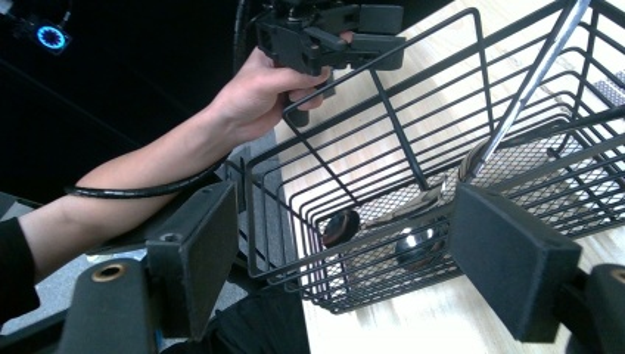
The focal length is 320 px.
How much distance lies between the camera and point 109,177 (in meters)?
0.357

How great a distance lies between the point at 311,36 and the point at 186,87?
109.1cm

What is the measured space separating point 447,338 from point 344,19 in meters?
0.278

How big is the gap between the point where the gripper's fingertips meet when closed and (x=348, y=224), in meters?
0.143

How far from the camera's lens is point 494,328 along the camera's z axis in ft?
0.683

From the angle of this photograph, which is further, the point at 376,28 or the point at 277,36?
the point at 376,28

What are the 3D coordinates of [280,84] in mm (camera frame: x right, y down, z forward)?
(-27, -80, 278)

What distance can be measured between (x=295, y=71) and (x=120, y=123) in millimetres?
1028

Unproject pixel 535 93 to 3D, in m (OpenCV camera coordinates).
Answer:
(0.191, -0.071, 0.271)

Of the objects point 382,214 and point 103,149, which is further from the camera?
point 103,149

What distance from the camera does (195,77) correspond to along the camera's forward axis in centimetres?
117.3

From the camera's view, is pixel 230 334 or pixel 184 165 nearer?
pixel 184 165

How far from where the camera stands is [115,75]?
104.8 centimetres

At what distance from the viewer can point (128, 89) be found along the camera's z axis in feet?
3.586

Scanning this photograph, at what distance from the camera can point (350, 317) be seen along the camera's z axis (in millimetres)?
258

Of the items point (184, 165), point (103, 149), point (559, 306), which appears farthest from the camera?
point (103, 149)

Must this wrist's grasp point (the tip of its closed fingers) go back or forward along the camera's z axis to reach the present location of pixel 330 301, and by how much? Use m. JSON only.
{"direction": "forward", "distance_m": 0.120}

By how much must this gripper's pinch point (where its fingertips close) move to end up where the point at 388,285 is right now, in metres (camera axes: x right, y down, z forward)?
(0.045, 0.070, 0.114)

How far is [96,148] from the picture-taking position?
3.362 ft

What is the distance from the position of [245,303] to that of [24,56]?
3.036ft

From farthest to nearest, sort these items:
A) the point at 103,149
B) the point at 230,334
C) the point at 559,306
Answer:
1. the point at 103,149
2. the point at 230,334
3. the point at 559,306

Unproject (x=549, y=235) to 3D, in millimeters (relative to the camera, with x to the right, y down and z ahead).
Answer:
(52, 13, 69)

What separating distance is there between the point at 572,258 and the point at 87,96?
47.87 inches

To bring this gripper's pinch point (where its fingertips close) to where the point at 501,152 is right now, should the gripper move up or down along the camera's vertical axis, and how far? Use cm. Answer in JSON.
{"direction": "up", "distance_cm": 2.6}

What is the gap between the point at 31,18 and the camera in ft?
2.736

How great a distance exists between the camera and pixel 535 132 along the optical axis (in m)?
0.226

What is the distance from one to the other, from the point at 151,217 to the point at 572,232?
1.325ft
